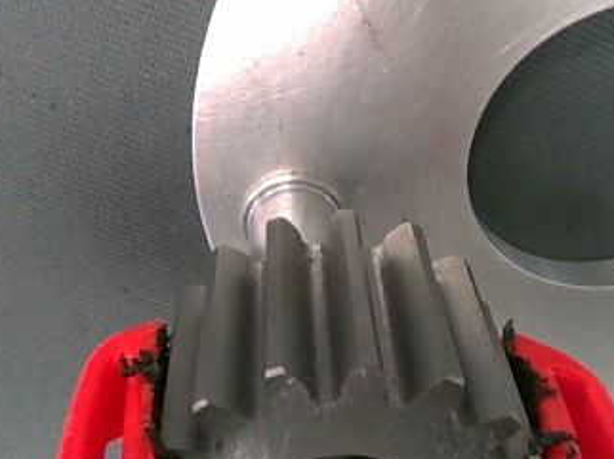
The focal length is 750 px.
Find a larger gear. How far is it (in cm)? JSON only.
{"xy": [346, 425], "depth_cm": 7.5}
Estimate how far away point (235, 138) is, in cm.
11.7
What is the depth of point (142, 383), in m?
0.08
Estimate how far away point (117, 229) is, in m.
0.14
